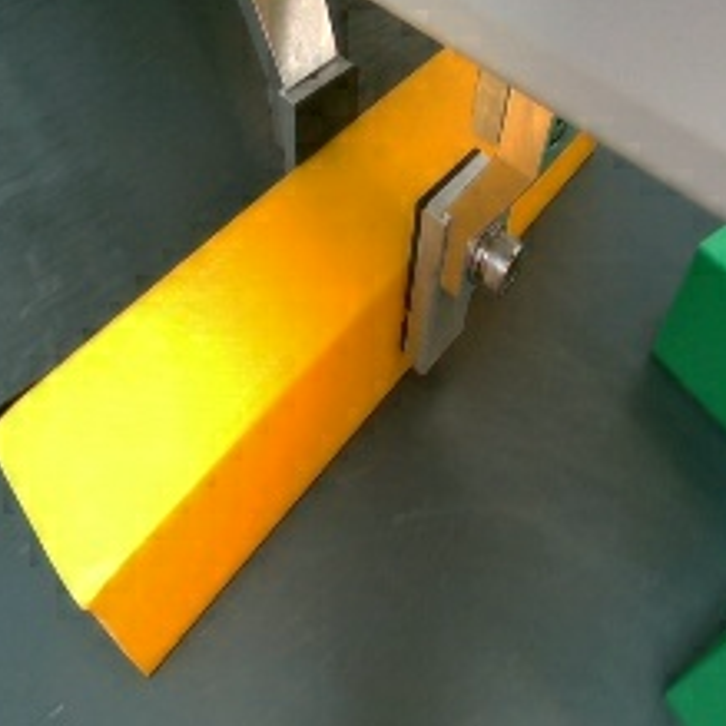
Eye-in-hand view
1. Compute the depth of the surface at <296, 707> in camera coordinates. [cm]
10.8 centimetres
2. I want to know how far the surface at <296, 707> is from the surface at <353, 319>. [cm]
6.3 centimetres
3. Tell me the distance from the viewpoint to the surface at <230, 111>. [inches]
6.4 inches
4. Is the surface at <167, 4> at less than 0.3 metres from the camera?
Yes
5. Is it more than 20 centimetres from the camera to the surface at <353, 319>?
No
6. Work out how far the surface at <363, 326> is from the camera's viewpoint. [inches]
4.5 inches
